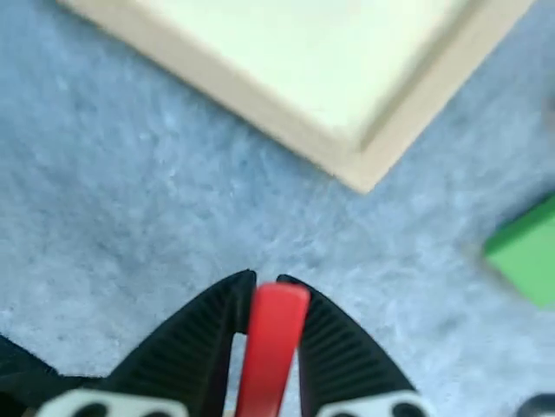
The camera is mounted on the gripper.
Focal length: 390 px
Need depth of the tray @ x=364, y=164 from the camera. From where the picture was taken, the tray @ x=364, y=164 is about 11.6 cm away.
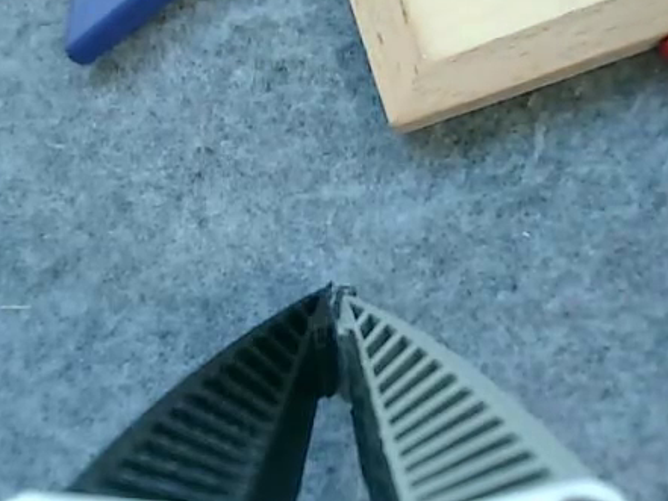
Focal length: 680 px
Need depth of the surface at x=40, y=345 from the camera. From where the picture was taken, the surface at x=40, y=345 is about 14.8 cm away.
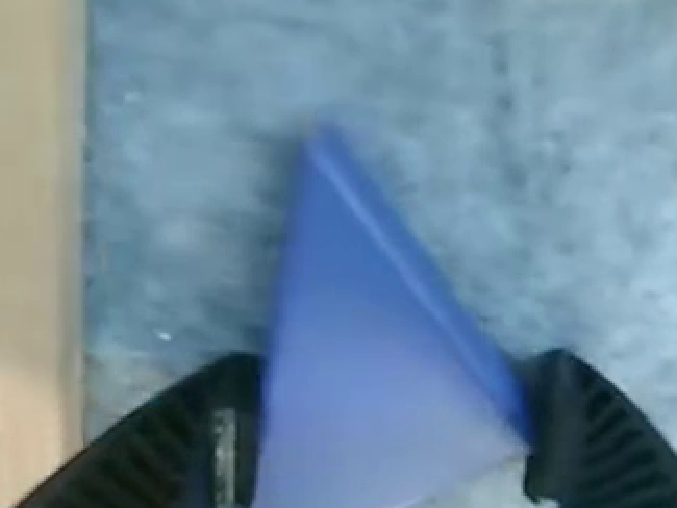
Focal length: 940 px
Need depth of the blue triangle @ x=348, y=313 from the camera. From where the picture was taken, the blue triangle @ x=348, y=313 is about 10.3 cm away.
